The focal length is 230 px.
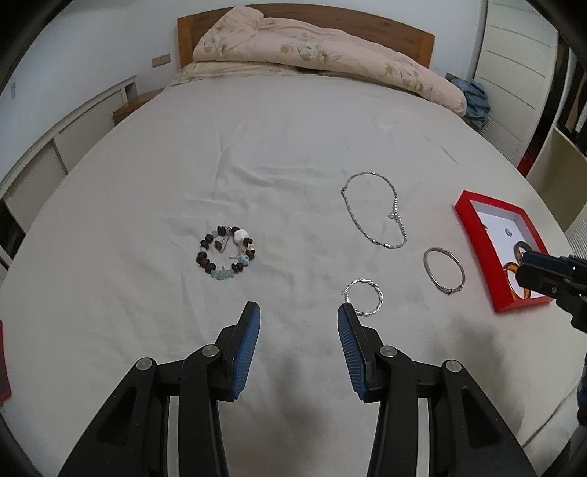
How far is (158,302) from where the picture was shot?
19.8 centimetres

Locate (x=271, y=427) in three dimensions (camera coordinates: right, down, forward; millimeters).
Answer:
(-22, 143, 140)

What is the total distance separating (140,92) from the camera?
1.182 m

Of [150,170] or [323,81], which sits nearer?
[150,170]

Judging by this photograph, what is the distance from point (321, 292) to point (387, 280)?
0.075 m

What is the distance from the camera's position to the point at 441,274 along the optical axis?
0.784 ft

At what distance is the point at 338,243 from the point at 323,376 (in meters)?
0.146

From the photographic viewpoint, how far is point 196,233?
0.836 ft

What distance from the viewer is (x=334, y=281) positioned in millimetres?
227

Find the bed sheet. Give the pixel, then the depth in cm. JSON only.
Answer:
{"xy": [294, 147], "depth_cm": 39.0}

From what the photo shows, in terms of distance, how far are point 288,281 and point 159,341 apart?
0.476ft

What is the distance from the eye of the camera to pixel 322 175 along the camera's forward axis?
33.6 cm

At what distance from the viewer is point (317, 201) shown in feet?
0.978

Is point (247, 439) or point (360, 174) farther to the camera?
point (360, 174)

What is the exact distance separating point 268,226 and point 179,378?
0.215m

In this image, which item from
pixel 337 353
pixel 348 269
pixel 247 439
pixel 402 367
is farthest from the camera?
pixel 348 269

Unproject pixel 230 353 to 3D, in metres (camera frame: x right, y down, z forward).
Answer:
(-0.026, 0.040, 0.078)

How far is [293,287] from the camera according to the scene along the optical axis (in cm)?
22.1
